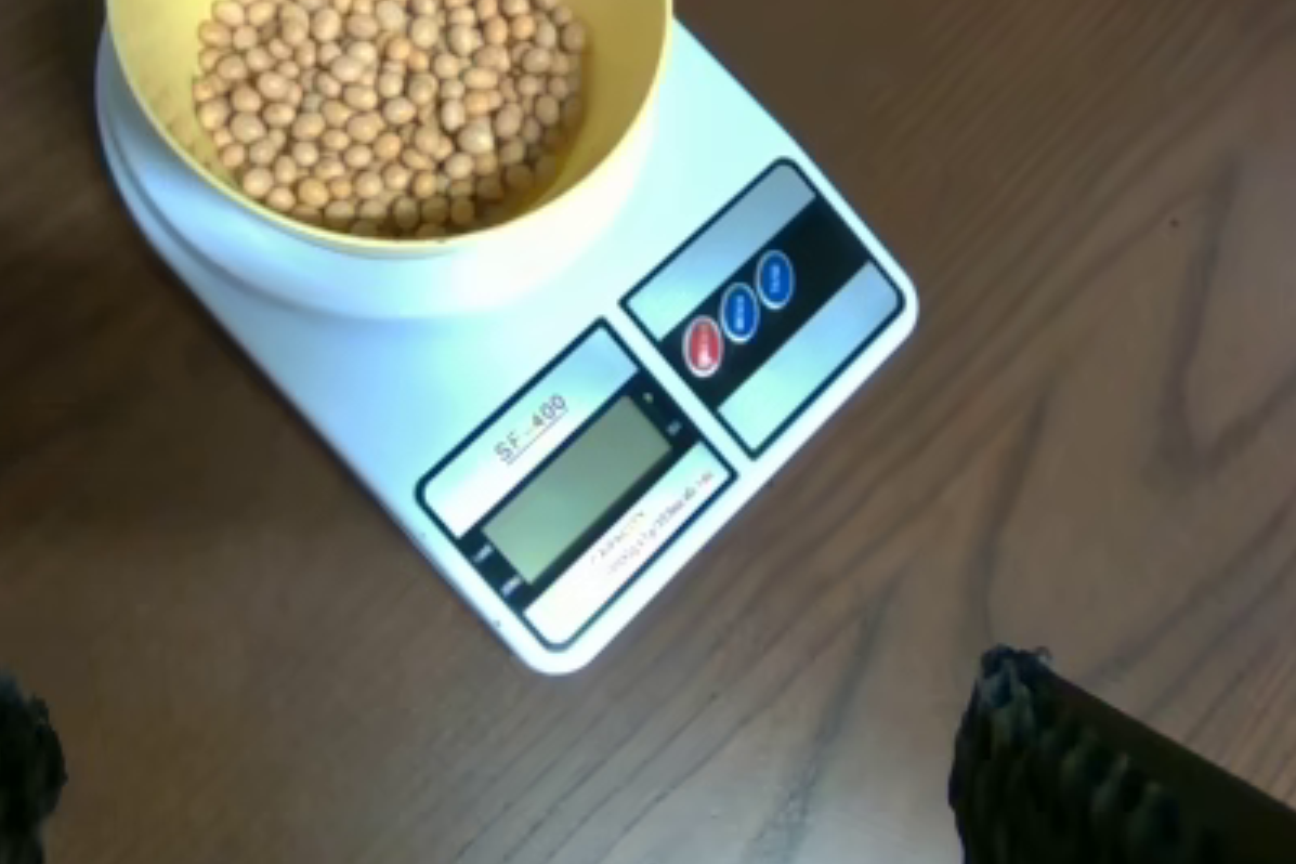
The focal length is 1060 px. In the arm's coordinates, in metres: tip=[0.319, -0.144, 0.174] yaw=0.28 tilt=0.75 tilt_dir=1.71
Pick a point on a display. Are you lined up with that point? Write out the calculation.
Display: at (579, 485)
Where the gripper would land if lowered straight down: (408, 691)
Error right in the picture ≈ 0.041 m
Error up in the picture ≈ 0.051 m
Picture right, in the arm's axes = (cos(yaw), sin(yaw)) = (cos(0.28), sin(0.28)) = (0.961, 0.276)
Picture up, in the arm's axes = (-sin(yaw), cos(yaw)) = (-0.276, 0.961)
Move = error right * picture right + error up * picture up = 0.041 * (0.961, 0.276) + 0.051 * (-0.276, 0.961) = (0.025, 0.060) m
Goal = tip + move = (0.319, -0.144) + (0.025, 0.060) = (0.344, -0.084) m
Distance to move = sqrt(0.025^2 + 0.060^2) = 0.065 m
Lined up (within 0.02 m)? 0.065 >= 0.02, so no
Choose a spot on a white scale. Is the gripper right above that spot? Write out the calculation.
White scale: at (573, 401)
Where the gripper would land if lowered straight down: (408, 691)
Error right in the picture ≈ 0.038 m
Error up in the picture ≈ 0.072 m
Picture right, in the arm's axes = (cos(yaw), sin(yaw)) = (cos(0.28), sin(0.28)) = (0.961, 0.276)
Picture up, in the arm's axes = (-sin(yaw), cos(yaw)) = (-0.276, 0.961)
Move = error right * picture right + error up * picture up = 0.038 * (0.961, 0.276) + 0.072 * (-0.276, 0.961) = (0.017, 0.080) m
Goal = tip + move = (0.319, -0.144) + (0.017, 0.080) = (0.336, -0.064) m
Distance to move = sqrt(0.017^2 + 0.080^2) = 0.082 m
Lined up (within 0.02 m)? 0.082 >= 0.02, so no
